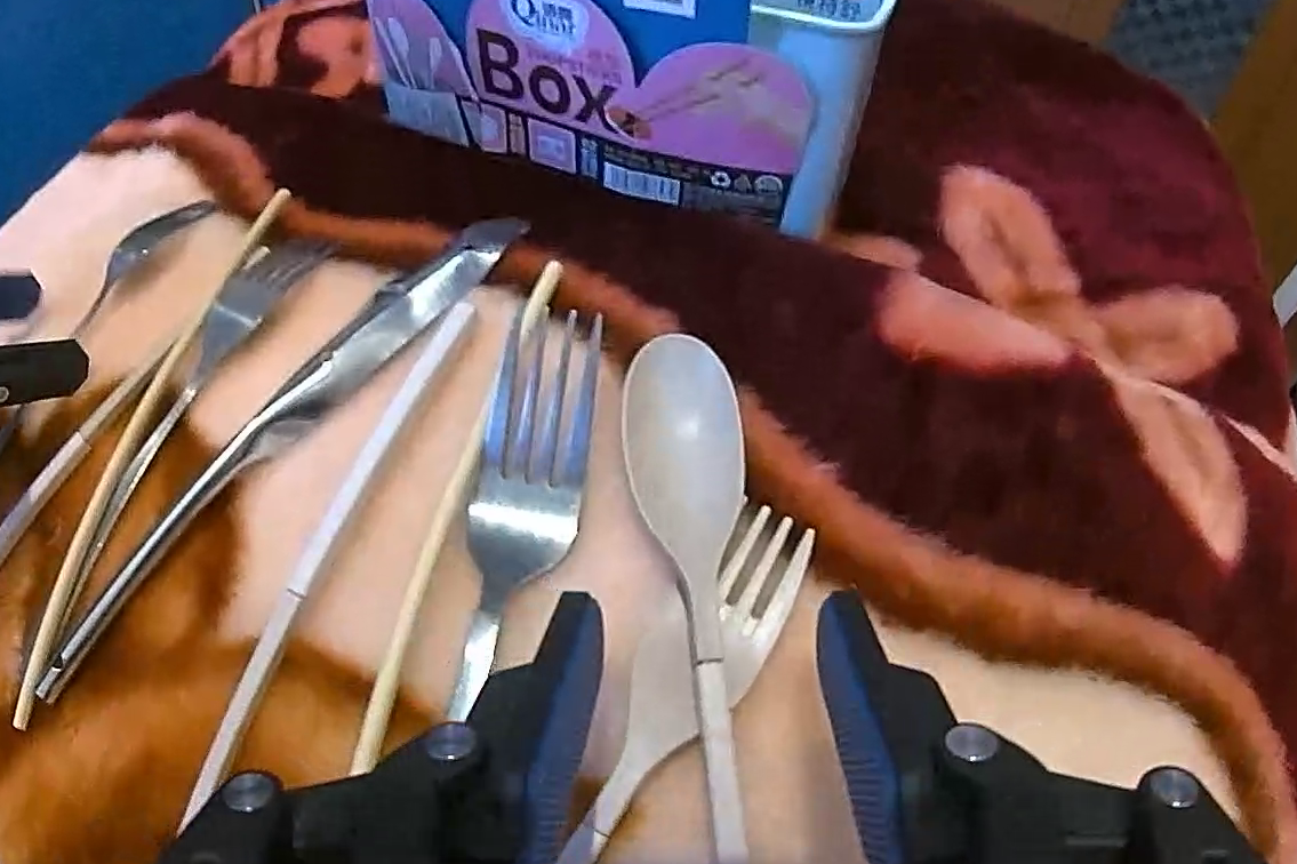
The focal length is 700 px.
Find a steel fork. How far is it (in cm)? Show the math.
Location: (535, 462)
Edge pixels: (467, 509), (577, 526)
Apparent size = sqrt((577 - 467)**2 + (526 - 509)**2) = 111 px
Physical size ~ 2.6 cm
Depth = focal length * physical size / apparent size = 700 * 2.6 / 111 = 16.4 cm
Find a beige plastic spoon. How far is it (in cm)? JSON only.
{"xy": [681, 421], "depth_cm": 16.2}
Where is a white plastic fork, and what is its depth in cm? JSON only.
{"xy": [662, 710], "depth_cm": 13.2}
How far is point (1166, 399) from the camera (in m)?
0.196
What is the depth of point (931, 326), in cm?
20.0
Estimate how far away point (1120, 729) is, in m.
0.137
